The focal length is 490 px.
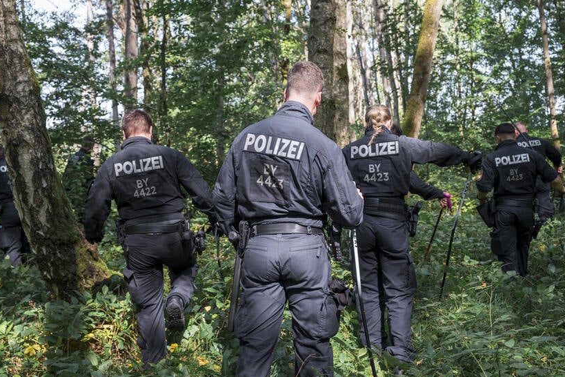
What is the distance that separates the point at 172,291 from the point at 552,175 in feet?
16.0

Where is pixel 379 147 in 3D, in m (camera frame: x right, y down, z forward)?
(0.92, -0.39, 4.64)

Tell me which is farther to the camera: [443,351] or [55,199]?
[55,199]

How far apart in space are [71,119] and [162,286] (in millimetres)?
5236

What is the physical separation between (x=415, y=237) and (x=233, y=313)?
5.52 m

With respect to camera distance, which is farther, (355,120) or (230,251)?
(355,120)

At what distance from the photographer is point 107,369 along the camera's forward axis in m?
3.80

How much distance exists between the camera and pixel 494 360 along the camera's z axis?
357 centimetres

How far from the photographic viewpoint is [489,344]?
11.9 feet

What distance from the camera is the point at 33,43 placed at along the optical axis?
28.4ft

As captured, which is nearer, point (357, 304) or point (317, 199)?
point (317, 199)

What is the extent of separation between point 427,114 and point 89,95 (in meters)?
13.7

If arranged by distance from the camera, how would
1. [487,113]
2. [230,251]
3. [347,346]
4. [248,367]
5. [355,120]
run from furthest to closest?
1. [355,120]
2. [487,113]
3. [230,251]
4. [347,346]
5. [248,367]

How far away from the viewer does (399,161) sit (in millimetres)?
4579

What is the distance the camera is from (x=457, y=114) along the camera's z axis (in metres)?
16.5

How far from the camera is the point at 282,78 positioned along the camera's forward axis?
14930mm

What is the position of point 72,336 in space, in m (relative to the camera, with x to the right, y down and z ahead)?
(-1.96, 1.38, 4.51)

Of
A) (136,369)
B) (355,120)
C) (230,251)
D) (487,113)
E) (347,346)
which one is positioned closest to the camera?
(136,369)

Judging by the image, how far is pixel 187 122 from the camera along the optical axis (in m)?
10.4

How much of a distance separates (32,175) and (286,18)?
42.1ft

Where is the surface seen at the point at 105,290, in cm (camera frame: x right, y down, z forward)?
(-181, 104, 497)

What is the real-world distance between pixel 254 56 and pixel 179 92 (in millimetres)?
1841

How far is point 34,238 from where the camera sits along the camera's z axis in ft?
16.1
